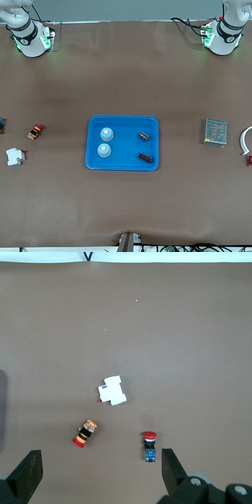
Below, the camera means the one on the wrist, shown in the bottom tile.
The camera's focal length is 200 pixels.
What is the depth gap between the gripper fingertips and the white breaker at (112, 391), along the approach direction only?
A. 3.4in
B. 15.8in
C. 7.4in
B. 15.8in
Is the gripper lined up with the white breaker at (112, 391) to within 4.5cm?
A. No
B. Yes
B. Yes
